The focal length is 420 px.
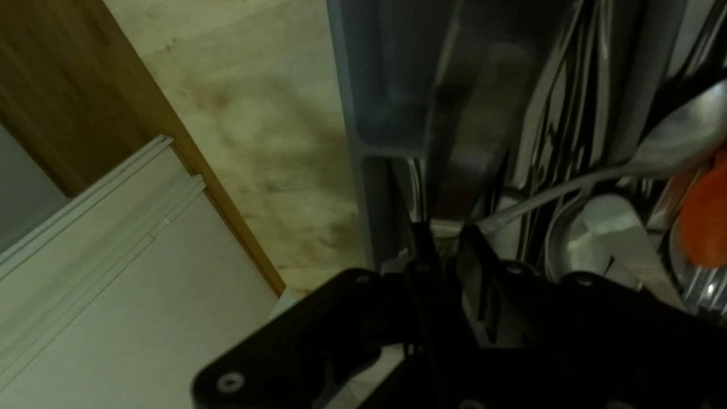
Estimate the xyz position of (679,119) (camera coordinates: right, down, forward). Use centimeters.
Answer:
(13.3, -3.7, 17.7)

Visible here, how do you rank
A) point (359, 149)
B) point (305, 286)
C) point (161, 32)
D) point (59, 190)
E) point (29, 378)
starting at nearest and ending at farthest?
point (359, 149)
point (161, 32)
point (305, 286)
point (29, 378)
point (59, 190)

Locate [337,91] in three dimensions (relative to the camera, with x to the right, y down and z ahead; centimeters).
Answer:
(-1.8, -7.2, 26.2)

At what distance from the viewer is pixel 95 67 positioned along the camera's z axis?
61.48 inches

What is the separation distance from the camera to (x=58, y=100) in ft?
5.744

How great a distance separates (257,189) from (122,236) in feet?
4.537

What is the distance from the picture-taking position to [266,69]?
0.879ft

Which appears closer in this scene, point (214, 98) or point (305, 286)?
point (214, 98)

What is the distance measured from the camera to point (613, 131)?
19.0 centimetres

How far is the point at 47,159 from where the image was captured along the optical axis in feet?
6.739

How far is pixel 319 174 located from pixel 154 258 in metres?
1.501

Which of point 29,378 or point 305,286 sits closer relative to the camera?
point 305,286

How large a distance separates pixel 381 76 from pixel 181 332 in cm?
169.8

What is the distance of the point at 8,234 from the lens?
1.968m

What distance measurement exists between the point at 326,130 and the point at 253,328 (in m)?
1.901

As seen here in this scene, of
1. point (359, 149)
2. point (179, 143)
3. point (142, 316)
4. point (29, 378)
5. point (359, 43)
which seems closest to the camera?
point (359, 43)

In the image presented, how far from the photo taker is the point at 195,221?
1.756 meters

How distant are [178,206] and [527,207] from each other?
1.684 metres

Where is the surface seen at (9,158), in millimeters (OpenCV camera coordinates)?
(-1703, -229, 1993)

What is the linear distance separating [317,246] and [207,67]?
16.6cm

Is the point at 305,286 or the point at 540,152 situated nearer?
the point at 540,152

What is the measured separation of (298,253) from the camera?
14.91 inches

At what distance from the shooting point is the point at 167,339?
1.595m
